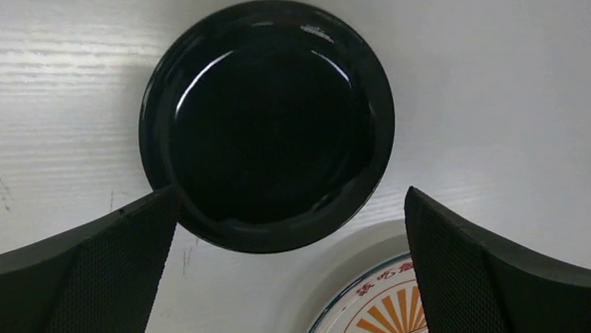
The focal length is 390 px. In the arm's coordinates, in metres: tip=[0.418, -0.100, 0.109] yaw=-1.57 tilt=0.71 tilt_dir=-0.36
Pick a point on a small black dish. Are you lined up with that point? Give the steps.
Small black dish: at (266, 122)
Going straight down, the gripper lands at: (251, 145)
Gap right in the image ≈ 0.009 m
Gap up in the image ≈ 0.014 m
Image right, in the arm's axes = (cos(yaw), sin(yaw)) = (cos(-1.57), sin(-1.57)) = (0.001, -1.000)
Image up, in the arm's axes = (-sin(yaw), cos(yaw)) = (1.000, 0.001)
Move = gap right · image right + gap up · image up = 0.009 · (0.001, -1.000) + 0.014 · (1.000, 0.001) = (0.014, -0.009) m
Goal = tip + move = (0.418, -0.100) + (0.014, -0.009) = (0.432, -0.109) m
Distance to move = √(0.014² + (-0.009)²) = 0.017 m
Lined up (within 0.02 m)? 0.017 < 0.02, so yes
